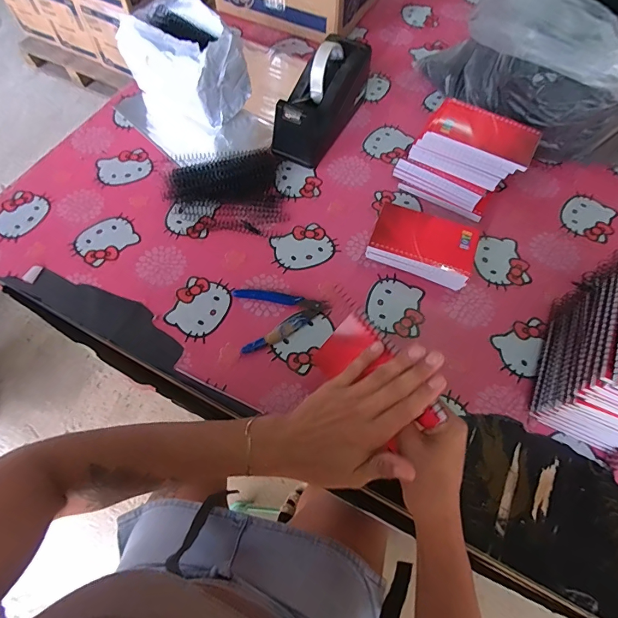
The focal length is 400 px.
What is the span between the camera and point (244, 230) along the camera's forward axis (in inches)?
22.76

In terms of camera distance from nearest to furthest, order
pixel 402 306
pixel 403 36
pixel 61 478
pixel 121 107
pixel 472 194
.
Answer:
pixel 61 478 < pixel 402 306 < pixel 472 194 < pixel 121 107 < pixel 403 36

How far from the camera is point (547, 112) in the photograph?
54.4 cm

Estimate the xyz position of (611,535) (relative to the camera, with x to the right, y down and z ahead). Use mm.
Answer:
(307, 230, 406)

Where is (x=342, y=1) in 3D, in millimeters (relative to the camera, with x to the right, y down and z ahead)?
(61, -560, 731)

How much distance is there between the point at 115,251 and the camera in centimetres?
55.9

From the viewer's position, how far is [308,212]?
593 mm

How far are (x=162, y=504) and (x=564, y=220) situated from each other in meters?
0.754

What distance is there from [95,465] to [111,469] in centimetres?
1.3

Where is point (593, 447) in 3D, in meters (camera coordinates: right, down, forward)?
(0.314, 0.154, 0.444)

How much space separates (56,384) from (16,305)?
379 mm

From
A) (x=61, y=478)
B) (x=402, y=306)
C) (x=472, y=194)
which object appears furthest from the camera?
(x=472, y=194)

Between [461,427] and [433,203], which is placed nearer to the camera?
[461,427]

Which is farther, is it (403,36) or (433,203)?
(403,36)

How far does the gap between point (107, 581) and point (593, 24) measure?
74.2cm

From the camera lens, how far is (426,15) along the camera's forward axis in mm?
856

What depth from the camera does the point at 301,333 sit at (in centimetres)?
50.2

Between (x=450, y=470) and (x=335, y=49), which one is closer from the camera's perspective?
(x=450, y=470)

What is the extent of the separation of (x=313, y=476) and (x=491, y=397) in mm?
241

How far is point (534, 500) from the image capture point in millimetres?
420

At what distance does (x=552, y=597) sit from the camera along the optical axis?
1.274 feet

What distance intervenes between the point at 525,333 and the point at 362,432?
0.927 feet

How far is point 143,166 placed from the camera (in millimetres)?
635
